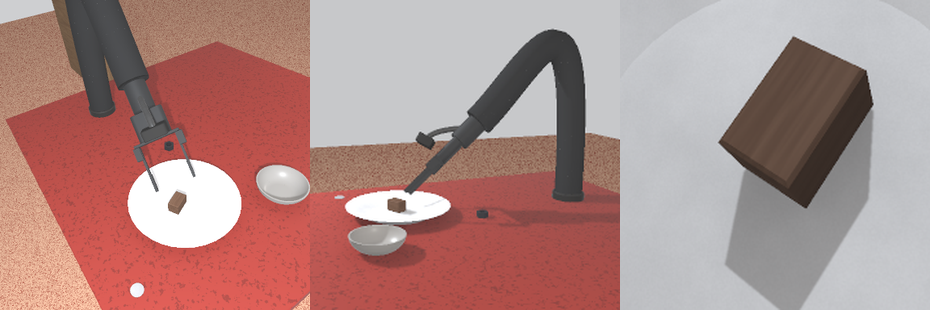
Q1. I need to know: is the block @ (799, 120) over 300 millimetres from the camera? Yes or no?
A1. No.

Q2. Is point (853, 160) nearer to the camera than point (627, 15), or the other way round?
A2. point (853, 160)

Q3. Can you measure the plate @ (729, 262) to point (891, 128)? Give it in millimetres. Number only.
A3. 67

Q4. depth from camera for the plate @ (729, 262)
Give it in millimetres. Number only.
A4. 166

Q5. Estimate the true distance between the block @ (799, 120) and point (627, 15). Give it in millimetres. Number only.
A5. 102

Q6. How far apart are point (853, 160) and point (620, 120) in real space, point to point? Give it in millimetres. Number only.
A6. 90

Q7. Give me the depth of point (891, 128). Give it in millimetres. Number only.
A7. 166

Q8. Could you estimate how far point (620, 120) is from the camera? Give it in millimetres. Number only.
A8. 193

